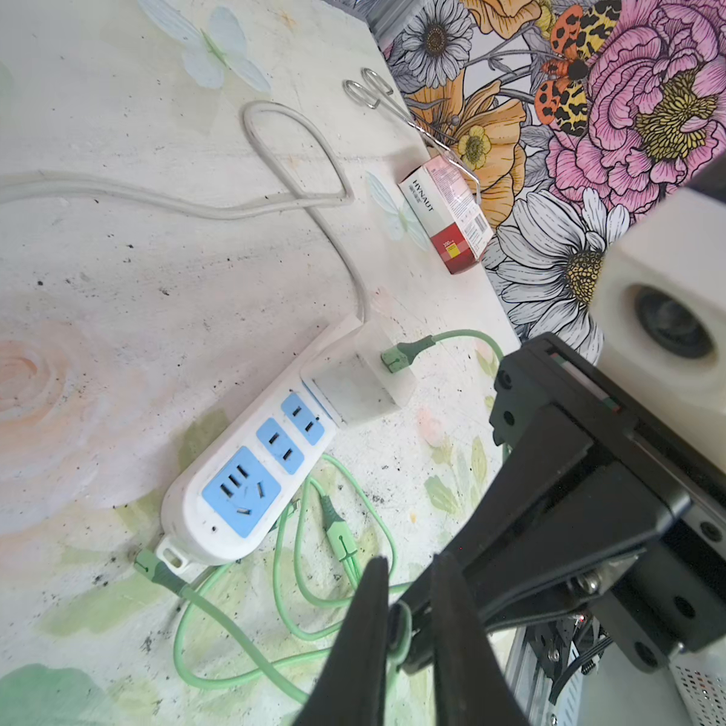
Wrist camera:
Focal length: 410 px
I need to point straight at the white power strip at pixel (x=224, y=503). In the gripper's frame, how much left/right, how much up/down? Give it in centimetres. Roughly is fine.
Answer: Left: 10 cm, down: 8 cm
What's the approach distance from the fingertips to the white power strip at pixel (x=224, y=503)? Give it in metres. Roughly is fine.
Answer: 0.10 m
